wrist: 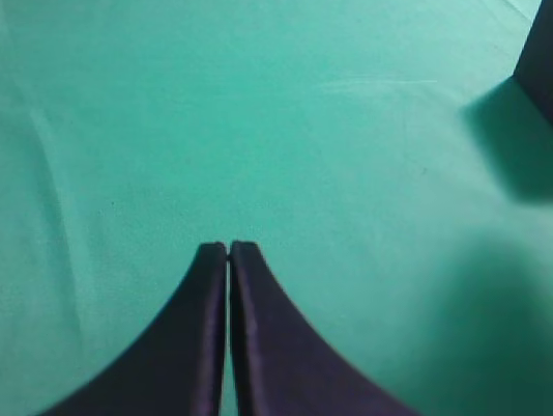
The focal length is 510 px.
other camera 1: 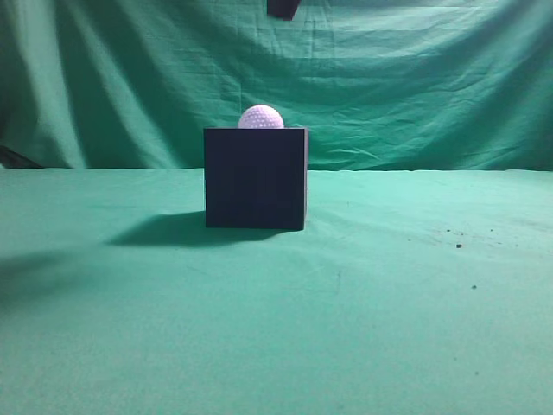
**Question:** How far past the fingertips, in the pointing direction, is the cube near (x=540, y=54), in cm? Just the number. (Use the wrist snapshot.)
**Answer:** 24.8

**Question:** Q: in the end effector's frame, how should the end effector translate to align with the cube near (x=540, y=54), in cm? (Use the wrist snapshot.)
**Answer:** right 21.2, up 0.8

